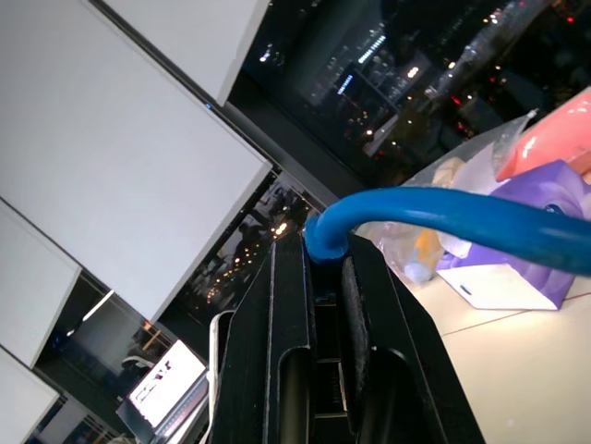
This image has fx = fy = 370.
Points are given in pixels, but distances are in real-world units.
est. distance point (202,67) to point (476,332):
32.4 inches.
sensor-to-point (126,214) distance:
47.9 inches.
depth reading for point (476,332):
14.3 inches.
closer to camera (point (174,261) vs point (202,67)):
Point (202,67).
point (175,137) depth value:
39.7 inches.
less depth (point (403,288) vs point (228,129)):
Point (403,288).
